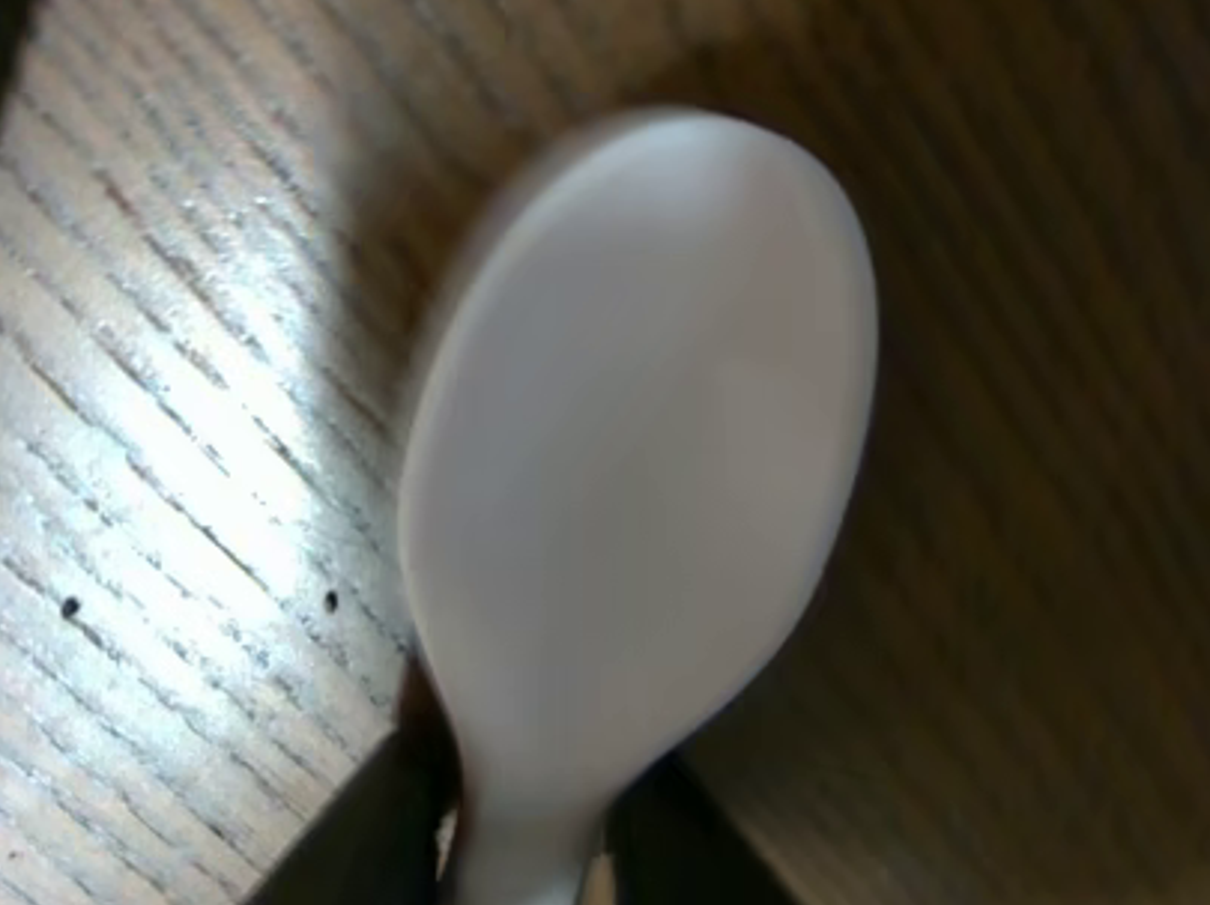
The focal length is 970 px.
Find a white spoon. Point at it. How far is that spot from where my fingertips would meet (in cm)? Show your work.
Where the fingertips would meet: pixel (504, 784), depth ≈ 9.5 cm
White spoon: pixel (640, 413), depth ≈ 7.3 cm
Ahead = object depth - fingertip depth = 7.3 - 9.5 = -2.2 cm
Right of the fingertips ≈ 1.0 cm
Down from the fingertips ≈ -3.6 cm
Total distance = √(ahead² + right² + down²) = √((-2.2)² + 1.0² + (-3.6)²) = 4.3 cm
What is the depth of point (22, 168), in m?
0.074
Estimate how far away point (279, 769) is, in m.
0.098
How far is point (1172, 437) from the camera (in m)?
0.080
